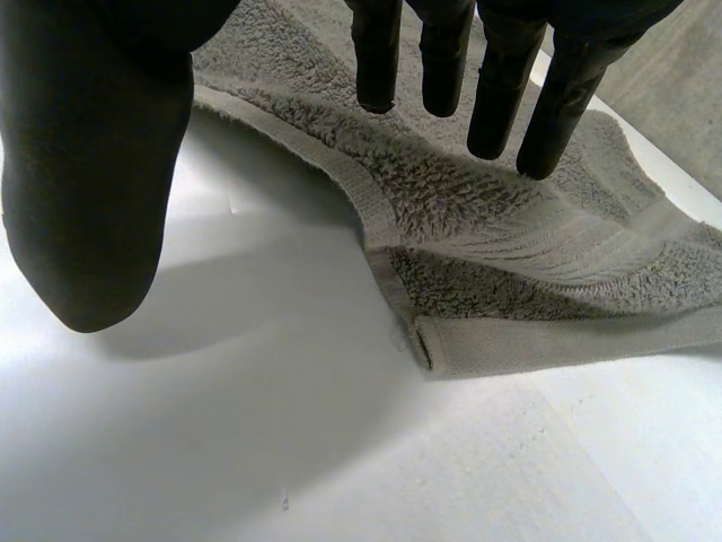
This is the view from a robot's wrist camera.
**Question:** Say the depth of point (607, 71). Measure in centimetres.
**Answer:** 60.5

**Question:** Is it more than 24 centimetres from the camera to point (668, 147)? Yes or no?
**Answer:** yes

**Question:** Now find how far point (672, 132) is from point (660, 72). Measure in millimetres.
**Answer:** 78

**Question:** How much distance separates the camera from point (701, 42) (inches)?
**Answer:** 20.8

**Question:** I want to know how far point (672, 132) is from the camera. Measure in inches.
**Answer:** 22.1

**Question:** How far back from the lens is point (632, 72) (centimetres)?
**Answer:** 58.4

